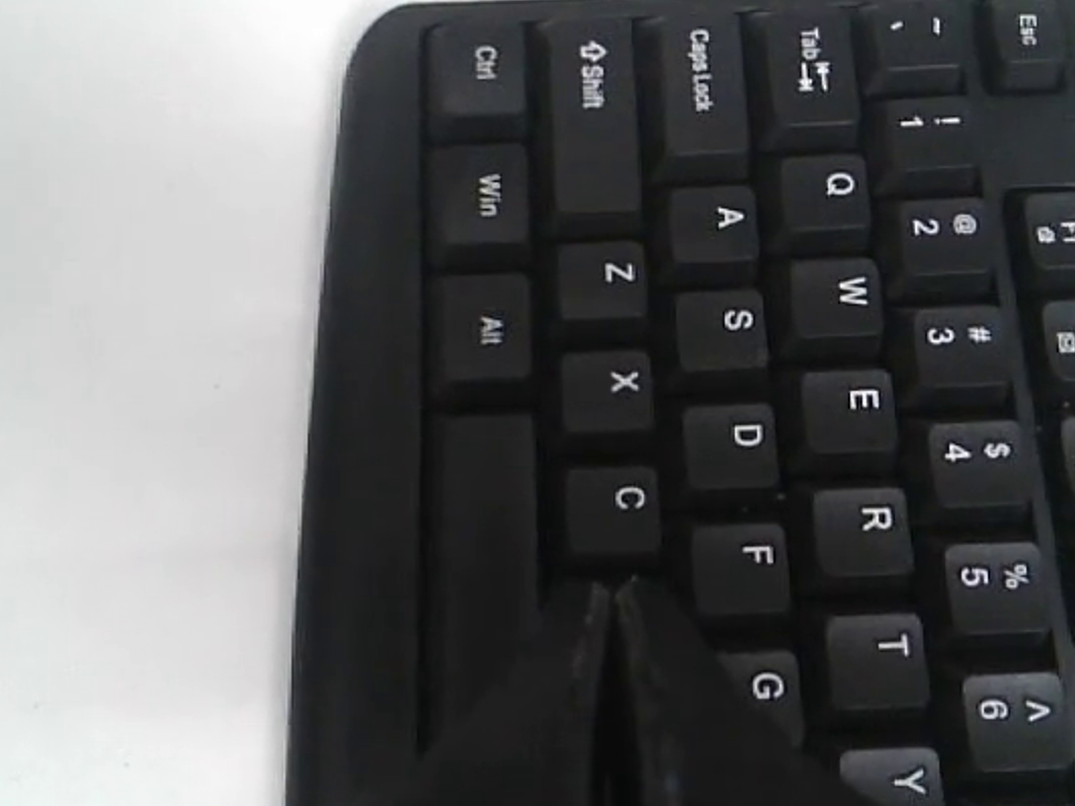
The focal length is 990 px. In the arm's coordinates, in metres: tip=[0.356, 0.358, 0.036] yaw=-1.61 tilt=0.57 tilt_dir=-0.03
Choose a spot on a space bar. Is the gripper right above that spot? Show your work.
Space bar: pixel (482, 568)
Spot straight below the gripper: (604, 692)
Error right in the image ≈ -0.019 m
Error up in the image ≈ 0.018 m
Image right, in the arm's axes = (cos(yaw), sin(yaw)) = (cos(-1.61), sin(-1.61)) = (-0.039, -0.999)
Image up, in the arm's axes = (-sin(yaw), cos(yaw)) = (0.999, -0.039)
Move = error right × image right + error up × image up = -0.019 × (-0.039, -0.999) + 0.018 × (0.999, -0.039) = (0.019, 0.018) m
Target = tip + move = (0.356, 0.358) + (0.019, 0.018) = (0.375, 0.376) m
Distance to move = √(0.019² + 0.018²) = 0.026 m
Lined up (within 0.02 m)? 0.026 ≥ 0.02, so no
